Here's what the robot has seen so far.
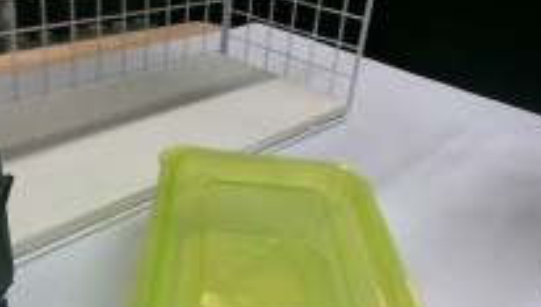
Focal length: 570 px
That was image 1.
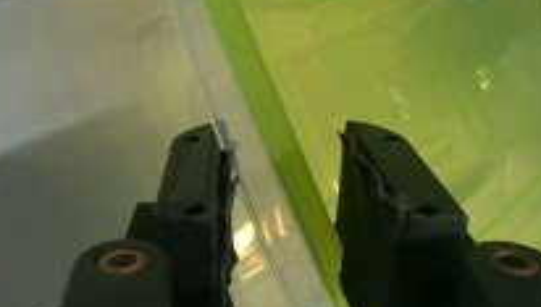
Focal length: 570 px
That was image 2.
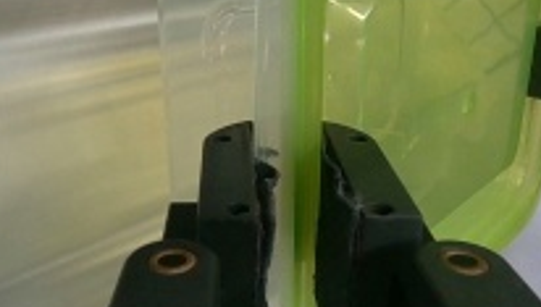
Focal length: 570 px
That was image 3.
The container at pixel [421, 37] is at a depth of 19cm.
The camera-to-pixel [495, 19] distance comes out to 19cm.
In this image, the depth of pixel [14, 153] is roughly 17cm.
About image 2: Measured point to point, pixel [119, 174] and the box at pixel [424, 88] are 10cm apart.
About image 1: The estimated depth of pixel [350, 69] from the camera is 62cm.
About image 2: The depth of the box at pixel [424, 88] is 18cm.
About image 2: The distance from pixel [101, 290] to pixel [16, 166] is 7cm.
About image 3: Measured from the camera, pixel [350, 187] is 9cm away.
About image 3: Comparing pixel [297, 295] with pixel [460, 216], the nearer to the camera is pixel [297, 295].
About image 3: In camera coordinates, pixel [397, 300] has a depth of 8cm.
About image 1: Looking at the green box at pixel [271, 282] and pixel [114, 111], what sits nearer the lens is the green box at pixel [271, 282].
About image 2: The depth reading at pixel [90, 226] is 13cm.
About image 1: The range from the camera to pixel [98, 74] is 48cm.
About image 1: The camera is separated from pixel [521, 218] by 40cm.
